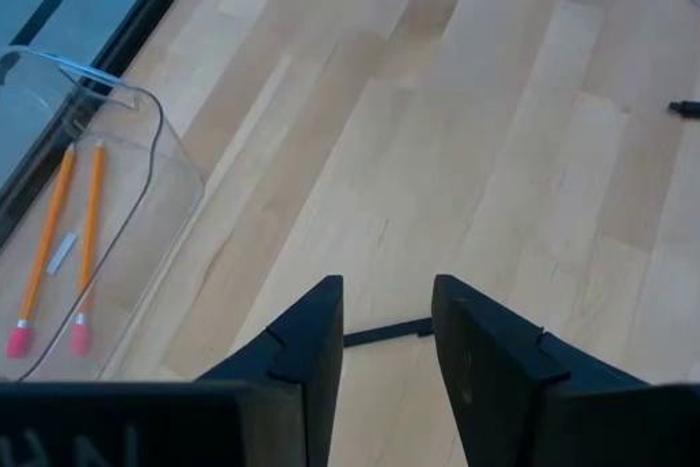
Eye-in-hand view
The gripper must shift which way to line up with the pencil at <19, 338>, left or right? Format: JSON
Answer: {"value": "left"}
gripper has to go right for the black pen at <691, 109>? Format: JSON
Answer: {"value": true}
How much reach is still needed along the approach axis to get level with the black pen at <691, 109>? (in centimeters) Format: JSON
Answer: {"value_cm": 30.4}
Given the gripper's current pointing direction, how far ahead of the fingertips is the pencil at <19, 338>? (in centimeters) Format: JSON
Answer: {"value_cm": 21.3}
